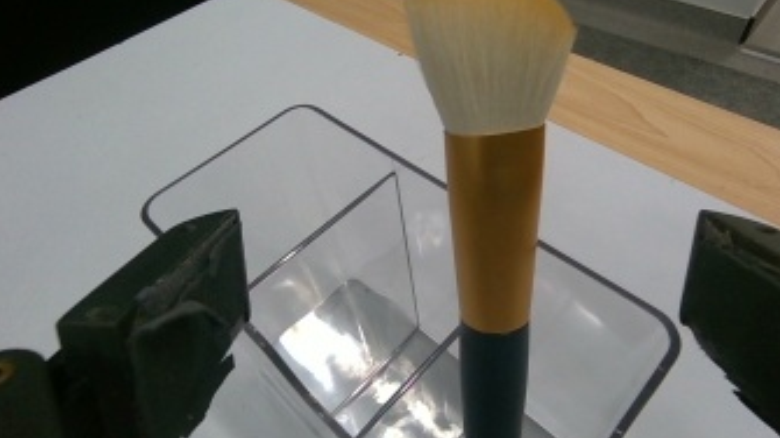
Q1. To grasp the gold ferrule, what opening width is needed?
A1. 1.8 centimetres

